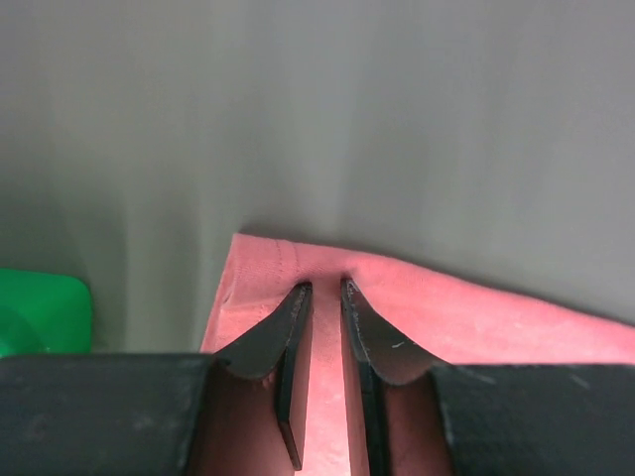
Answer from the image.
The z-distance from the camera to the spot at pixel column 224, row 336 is 152 mm.
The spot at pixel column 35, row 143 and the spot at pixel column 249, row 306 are 96 mm apart.
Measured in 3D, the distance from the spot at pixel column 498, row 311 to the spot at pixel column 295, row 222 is 88 mm.
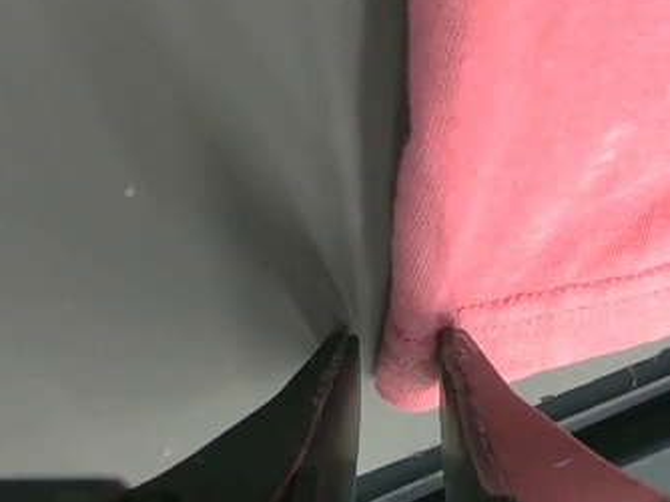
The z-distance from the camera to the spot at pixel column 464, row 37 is 109 mm.
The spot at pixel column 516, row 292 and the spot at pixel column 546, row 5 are 61 mm apart.
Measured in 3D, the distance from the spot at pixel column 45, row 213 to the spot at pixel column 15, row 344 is 27 mm.
